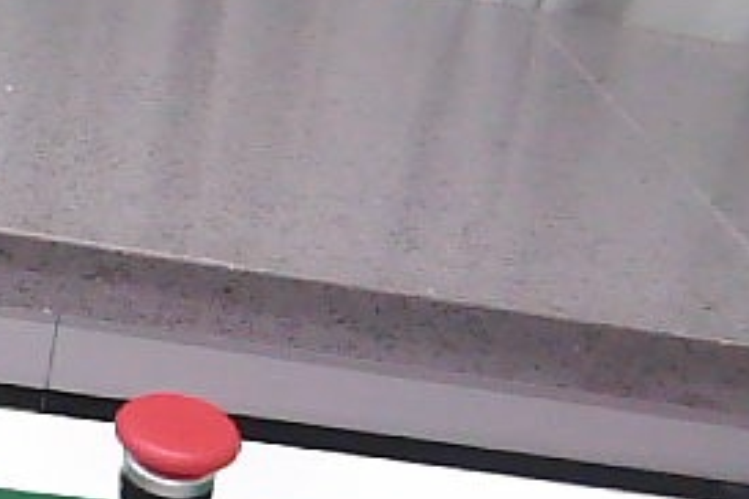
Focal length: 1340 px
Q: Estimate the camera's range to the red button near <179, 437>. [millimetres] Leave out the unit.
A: 377
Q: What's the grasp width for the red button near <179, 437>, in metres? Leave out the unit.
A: 0.035
